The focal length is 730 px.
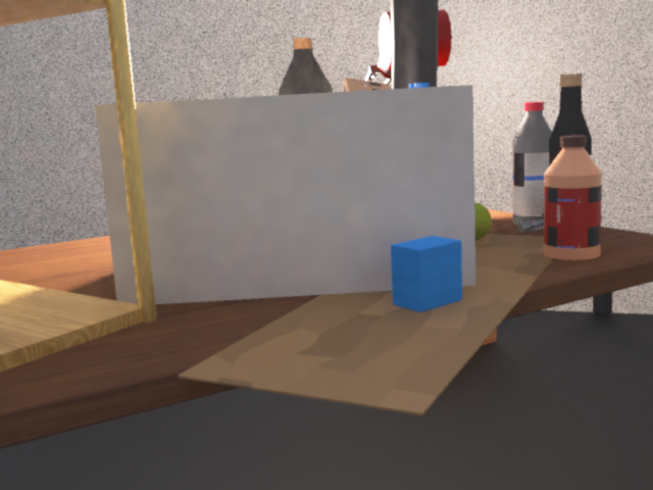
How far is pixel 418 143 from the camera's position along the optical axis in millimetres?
789

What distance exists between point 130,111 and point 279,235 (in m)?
0.204

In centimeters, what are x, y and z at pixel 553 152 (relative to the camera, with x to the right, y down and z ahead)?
(33.1, -13.5, 106.9)

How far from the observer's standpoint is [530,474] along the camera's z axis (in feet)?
7.132

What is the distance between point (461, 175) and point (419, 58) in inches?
19.17

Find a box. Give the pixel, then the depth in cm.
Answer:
(427, 273), 72.8 cm

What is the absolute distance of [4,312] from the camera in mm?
764

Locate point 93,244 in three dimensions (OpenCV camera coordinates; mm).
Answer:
(-385, -1, 1210)

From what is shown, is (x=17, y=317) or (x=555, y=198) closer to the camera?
(x=17, y=317)

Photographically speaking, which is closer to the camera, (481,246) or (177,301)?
(177,301)

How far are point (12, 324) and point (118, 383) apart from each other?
196mm

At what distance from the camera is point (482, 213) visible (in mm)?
1042

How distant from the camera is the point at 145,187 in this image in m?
0.789

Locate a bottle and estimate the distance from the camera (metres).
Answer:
[530, 164], 1.147 metres

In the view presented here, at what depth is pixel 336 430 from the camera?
8.299 ft

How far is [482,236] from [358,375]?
20.88 inches

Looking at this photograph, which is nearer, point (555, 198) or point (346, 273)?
point (346, 273)

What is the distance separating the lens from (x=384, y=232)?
806 millimetres

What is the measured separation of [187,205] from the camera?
794 mm
